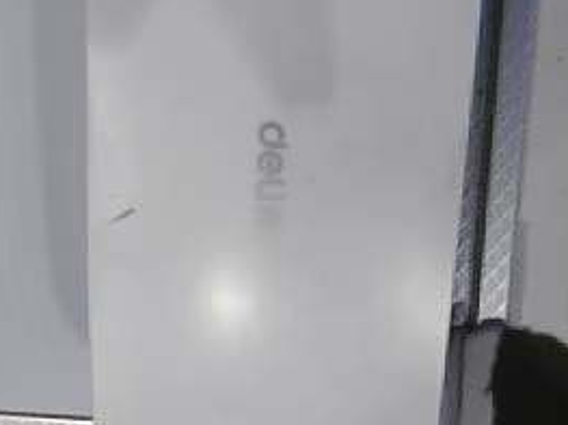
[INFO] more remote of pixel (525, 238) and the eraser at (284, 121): pixel (525, 238)
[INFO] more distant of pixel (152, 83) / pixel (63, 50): pixel (63, 50)
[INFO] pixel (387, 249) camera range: 18 centimeters
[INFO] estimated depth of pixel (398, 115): 17 centimeters
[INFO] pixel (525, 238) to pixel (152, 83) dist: 9 centimeters
